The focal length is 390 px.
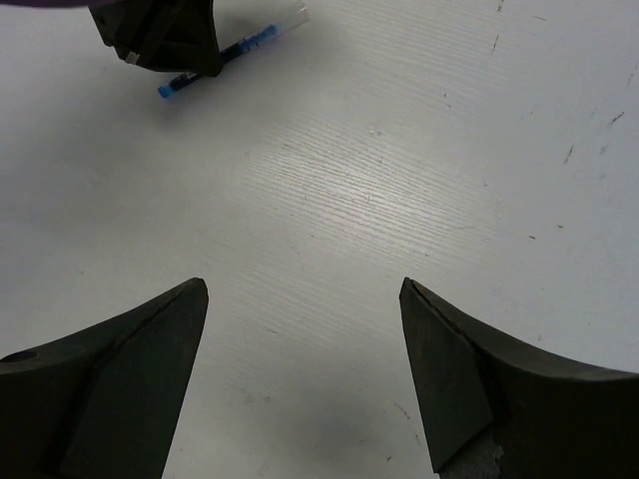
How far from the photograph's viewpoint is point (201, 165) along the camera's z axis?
12.82 inches

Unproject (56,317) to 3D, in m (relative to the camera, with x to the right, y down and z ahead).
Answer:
(-0.225, 0.062, 0.330)

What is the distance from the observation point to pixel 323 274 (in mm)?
306

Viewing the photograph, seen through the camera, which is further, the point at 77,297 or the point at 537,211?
the point at 77,297

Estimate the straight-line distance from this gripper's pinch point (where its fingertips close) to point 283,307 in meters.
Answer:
0.163

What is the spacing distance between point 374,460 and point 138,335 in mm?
255

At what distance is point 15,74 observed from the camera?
35.5cm

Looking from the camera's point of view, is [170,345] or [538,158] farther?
[538,158]

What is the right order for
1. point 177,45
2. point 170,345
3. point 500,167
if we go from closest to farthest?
point 170,345
point 177,45
point 500,167

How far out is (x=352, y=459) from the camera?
292 mm

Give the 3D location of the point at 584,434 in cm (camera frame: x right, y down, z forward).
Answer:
(3.6, 2.6, 5.3)

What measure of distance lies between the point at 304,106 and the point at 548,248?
219 mm

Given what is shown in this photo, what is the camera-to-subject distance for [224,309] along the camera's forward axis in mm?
313

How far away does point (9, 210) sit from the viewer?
344 mm

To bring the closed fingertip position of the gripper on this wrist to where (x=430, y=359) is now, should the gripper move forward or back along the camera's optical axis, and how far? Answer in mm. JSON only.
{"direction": "back", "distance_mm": 37}

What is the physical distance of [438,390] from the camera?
0.105 m

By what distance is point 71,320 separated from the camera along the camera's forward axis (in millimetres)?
328

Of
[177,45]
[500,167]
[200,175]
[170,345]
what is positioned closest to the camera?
[170,345]

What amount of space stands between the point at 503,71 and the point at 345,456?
12.60 inches

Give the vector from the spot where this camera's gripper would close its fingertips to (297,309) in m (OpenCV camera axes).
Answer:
(-0.011, 0.034, 0.157)

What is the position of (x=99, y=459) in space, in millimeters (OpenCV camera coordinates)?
(-45, 44, 79)

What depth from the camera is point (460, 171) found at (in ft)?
0.984

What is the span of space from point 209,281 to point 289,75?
0.598ft

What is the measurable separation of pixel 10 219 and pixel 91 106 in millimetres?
123

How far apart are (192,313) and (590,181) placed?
298 mm

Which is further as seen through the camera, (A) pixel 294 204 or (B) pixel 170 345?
(A) pixel 294 204

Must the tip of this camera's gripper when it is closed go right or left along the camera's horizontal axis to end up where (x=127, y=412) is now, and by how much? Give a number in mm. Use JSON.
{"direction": "left", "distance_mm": 38}
